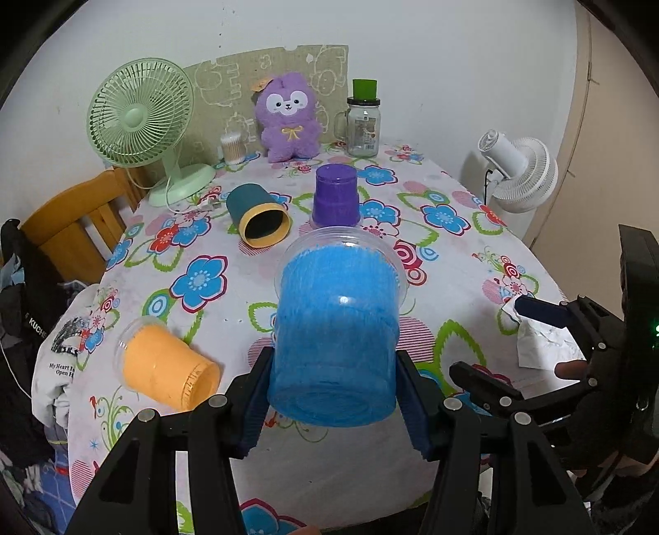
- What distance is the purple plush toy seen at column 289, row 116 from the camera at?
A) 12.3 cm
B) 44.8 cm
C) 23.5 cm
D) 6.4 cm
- B) 44.8 cm
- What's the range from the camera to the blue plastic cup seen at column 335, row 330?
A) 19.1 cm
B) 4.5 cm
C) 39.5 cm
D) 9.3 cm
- D) 9.3 cm
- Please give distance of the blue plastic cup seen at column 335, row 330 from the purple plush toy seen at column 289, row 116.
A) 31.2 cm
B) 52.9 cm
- B) 52.9 cm
